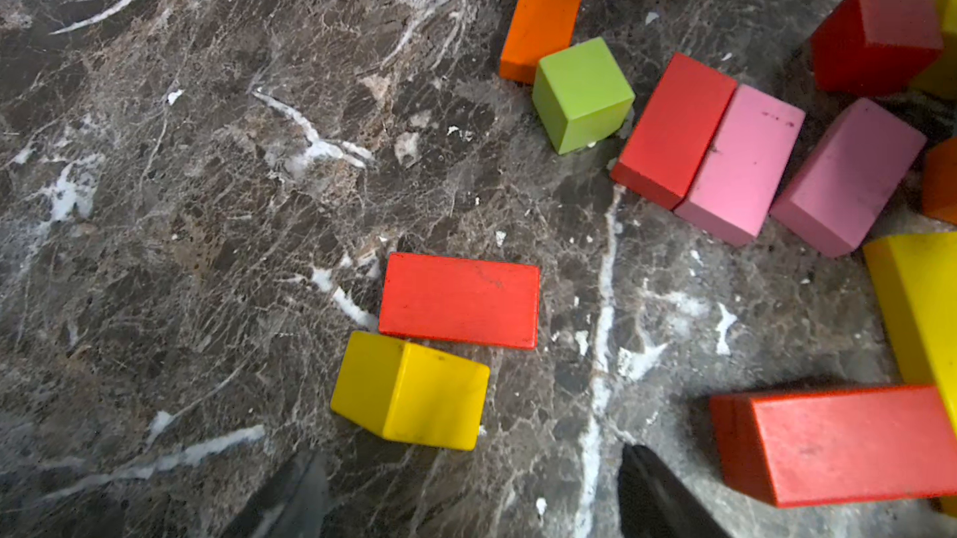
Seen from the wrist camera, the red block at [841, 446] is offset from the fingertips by 4.5 inches right.
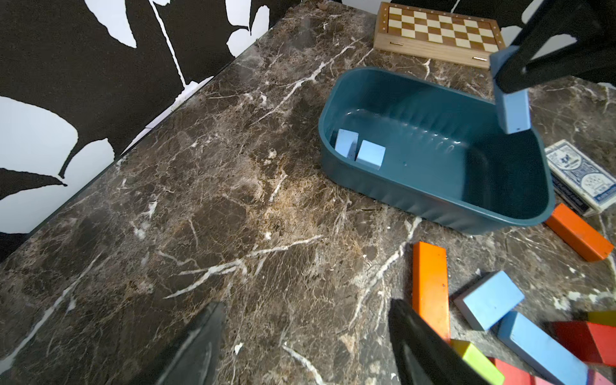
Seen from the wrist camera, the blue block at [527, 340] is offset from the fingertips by 8.2 inches right.
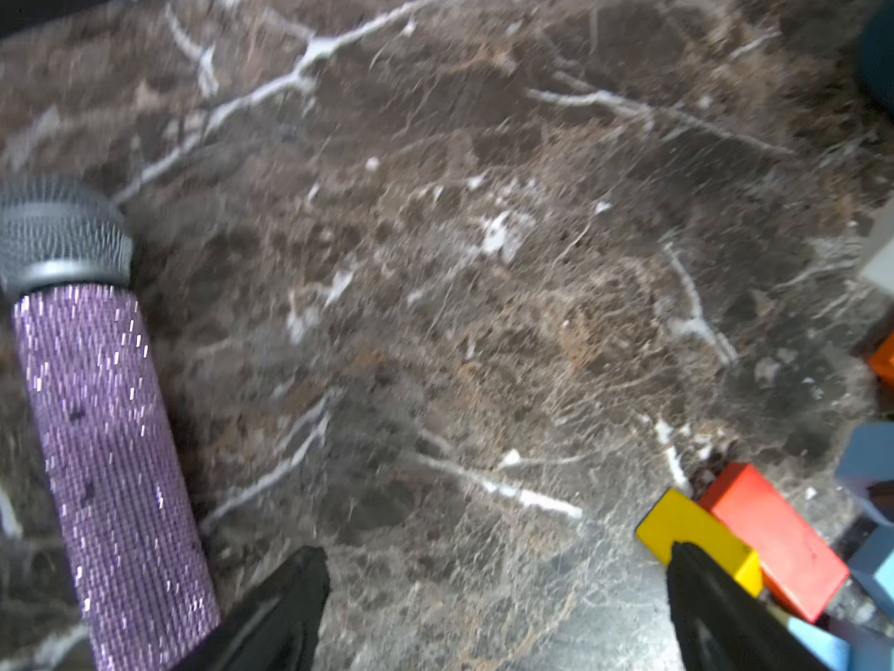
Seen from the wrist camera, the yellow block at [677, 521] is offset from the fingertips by 3.4 inches right.
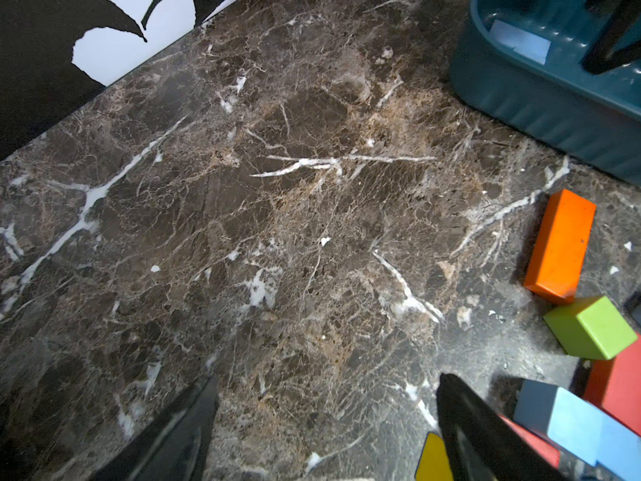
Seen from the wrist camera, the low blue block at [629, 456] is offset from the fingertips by 7.7 inches right.
